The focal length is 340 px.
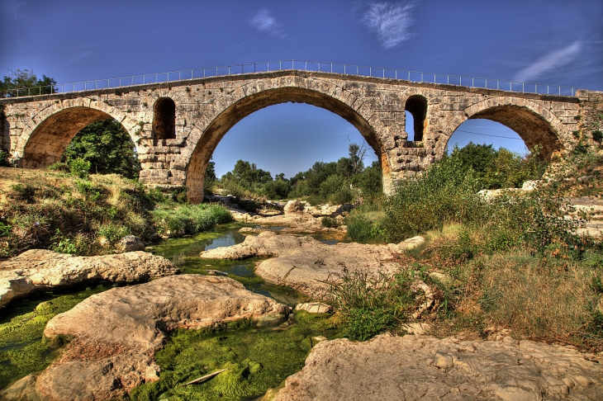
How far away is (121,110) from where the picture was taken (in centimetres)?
1474

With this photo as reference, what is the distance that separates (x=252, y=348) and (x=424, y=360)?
5.18ft

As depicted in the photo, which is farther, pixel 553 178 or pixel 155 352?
pixel 553 178

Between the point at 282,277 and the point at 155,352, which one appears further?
the point at 282,277

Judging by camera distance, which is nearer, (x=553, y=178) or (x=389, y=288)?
(x=389, y=288)

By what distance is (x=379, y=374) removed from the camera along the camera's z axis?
2447 mm

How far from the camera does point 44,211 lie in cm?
686

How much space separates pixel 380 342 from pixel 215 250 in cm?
501

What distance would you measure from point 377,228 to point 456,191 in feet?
7.63

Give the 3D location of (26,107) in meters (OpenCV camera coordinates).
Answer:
(-12.74, -4.31, 15.77)

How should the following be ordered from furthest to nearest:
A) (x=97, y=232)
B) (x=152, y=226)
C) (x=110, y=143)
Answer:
(x=110, y=143) → (x=152, y=226) → (x=97, y=232)

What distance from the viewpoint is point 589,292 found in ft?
10.5

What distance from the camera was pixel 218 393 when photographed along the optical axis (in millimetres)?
2584

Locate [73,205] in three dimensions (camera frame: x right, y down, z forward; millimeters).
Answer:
(-5190, 104, 7754)

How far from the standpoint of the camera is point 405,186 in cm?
1011

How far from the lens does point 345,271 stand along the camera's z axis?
184 inches

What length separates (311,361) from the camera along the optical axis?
8.98 ft

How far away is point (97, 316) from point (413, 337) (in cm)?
299

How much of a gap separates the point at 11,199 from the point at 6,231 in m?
1.18

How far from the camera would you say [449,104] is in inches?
552

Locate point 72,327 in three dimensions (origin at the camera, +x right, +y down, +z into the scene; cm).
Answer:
(-216, 120, 321)

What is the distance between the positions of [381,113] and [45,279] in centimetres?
1224

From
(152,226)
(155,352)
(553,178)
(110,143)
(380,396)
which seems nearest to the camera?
(380,396)
